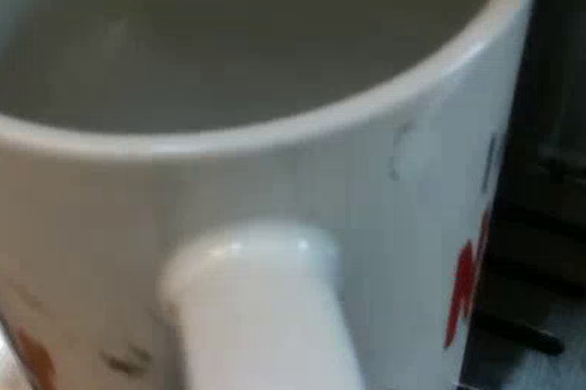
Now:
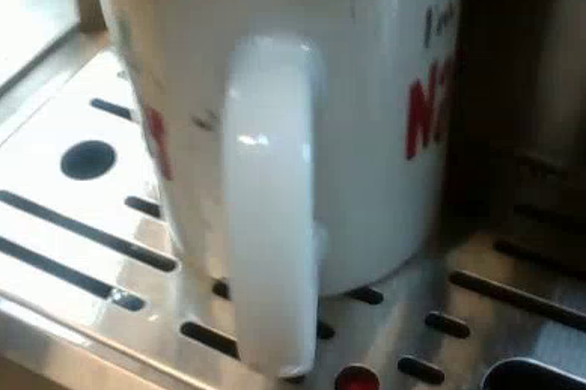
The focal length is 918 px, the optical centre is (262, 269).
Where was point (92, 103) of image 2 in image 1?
out of view
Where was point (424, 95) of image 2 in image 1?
moved
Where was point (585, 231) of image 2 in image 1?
[528, 220]
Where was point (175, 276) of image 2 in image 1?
hidden
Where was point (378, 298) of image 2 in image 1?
hidden
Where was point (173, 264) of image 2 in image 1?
hidden
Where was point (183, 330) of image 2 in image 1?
hidden
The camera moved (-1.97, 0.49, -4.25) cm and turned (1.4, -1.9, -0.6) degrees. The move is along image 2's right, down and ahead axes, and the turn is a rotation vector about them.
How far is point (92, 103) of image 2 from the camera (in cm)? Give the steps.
Same point in image 1: out of view, so can't triangulate
Estimated depth: about 29.1 cm
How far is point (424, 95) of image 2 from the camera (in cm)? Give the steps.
Same point in image 1: it moved, so can't triangulate
Estimated depth: about 19.4 cm
